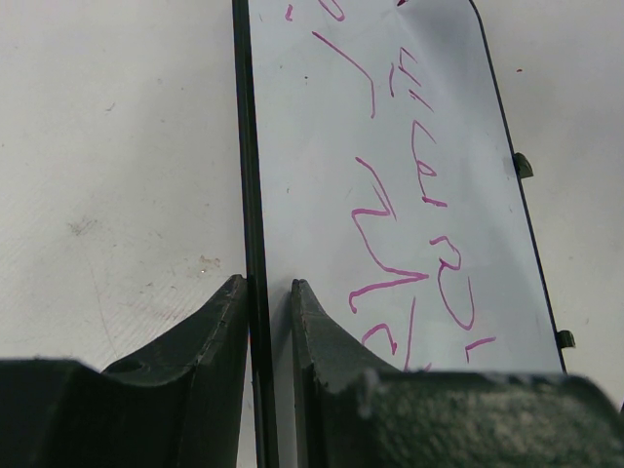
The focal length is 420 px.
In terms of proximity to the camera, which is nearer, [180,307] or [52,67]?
[180,307]

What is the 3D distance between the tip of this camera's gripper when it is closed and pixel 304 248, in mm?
21

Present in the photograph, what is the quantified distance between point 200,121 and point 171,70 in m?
0.06

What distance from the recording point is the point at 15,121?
0.31m

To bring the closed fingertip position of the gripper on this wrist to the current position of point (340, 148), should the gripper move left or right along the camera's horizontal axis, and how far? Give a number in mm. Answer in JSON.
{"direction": "right", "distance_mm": 28}

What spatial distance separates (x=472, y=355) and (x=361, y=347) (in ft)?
0.55

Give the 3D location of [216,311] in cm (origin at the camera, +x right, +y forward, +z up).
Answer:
(-2.4, 10.6, -2.0)

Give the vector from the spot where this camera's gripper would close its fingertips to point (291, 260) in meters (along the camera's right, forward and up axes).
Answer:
(0.008, 0.003, 0.009)

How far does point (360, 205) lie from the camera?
7.56 inches

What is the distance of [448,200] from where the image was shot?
258 mm

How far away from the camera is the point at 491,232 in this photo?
294 mm

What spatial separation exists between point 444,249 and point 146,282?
20.6 cm

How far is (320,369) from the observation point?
7.2 cm

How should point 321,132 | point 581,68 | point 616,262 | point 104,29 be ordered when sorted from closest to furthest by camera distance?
1. point 321,132
2. point 104,29
3. point 616,262
4. point 581,68

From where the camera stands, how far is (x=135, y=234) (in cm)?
31.0

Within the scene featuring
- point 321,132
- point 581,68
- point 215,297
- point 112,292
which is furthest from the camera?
point 581,68

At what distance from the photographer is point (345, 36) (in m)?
0.22

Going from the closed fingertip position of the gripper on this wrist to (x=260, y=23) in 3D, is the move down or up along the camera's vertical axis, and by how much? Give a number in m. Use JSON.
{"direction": "up", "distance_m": 0.106}

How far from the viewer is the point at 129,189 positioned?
319 millimetres

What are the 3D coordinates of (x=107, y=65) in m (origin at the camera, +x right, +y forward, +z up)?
(-0.172, 0.345, 0.142)

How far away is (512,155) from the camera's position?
381 mm

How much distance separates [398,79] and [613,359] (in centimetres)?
32.1

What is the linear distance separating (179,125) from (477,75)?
0.26 metres

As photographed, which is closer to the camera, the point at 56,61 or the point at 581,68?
the point at 56,61

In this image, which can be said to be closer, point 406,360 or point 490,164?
point 406,360

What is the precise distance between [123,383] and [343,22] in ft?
0.74

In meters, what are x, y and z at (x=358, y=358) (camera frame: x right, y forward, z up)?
(0.009, 0.079, -0.023)
